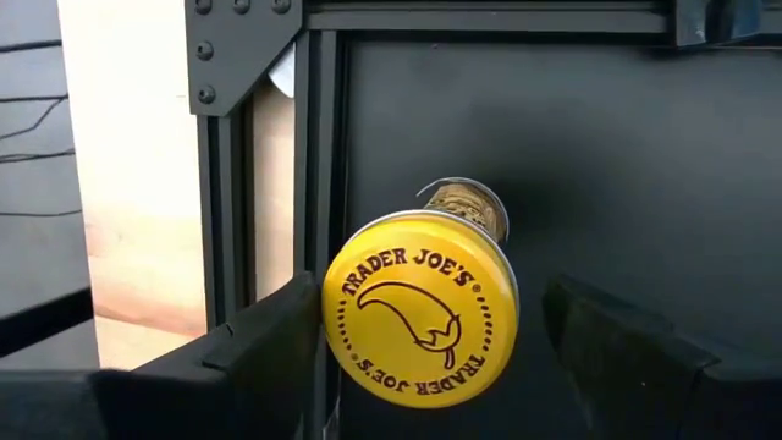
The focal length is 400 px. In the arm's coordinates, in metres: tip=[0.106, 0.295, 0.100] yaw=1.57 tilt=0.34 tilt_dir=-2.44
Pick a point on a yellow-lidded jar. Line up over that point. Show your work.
Yellow-lidded jar: at (422, 309)
Going straight down, the gripper lands at: (431, 292)
Gap right in the image ≈ 0.000 m
Gap up in the image ≈ 0.001 m
Image right, in the arm's axes = (cos(yaw), sin(yaw)) = (cos(1.57), sin(1.57)) = (0.001, 1.000)
Image up, in the arm's axes = (-sin(yaw), cos(yaw)) = (-1.000, 0.001)
Move = gap right × image right + gap up × image up = 0.000 × (0.001, 1.000) + 0.001 × (-1.000, 0.001) = (-0.001, 0.000) m
Goal = tip + move = (0.106, 0.295) + (-0.001, 0.000) = (0.105, 0.295) m
Length of the move = √((-0.001)² + 0.000²) = 0.001 m
Lined up to begin with (within 0.02 m)? 0.001 < 0.02, so yes
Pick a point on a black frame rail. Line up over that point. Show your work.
Black frame rail: at (320, 147)
Going straight down, the gripper lands at: (431, 292)
Gap right in the image ≈ -0.063 m
Gap up in the image ≈ 0.048 m
Image right, in the arm's axes = (cos(yaw), sin(yaw)) = (cos(1.57), sin(1.57)) = (0.001, 1.000)
Image up, in the arm's axes = (-sin(yaw), cos(yaw)) = (-1.000, 0.001)
Move = gap right × image right + gap up × image up = -0.063 × (0.001, 1.000) + 0.048 × (-1.000, 0.001) = (-0.048, -0.063) m
Goal = tip + move = (0.106, 0.295) + (-0.048, -0.063) = (0.058, 0.232) m
Length of the move = √((-0.048)² + (-0.063)²) = 0.079 m
Lined up to begin with (within 0.02 m)? 0.079 ≥ 0.02, so no
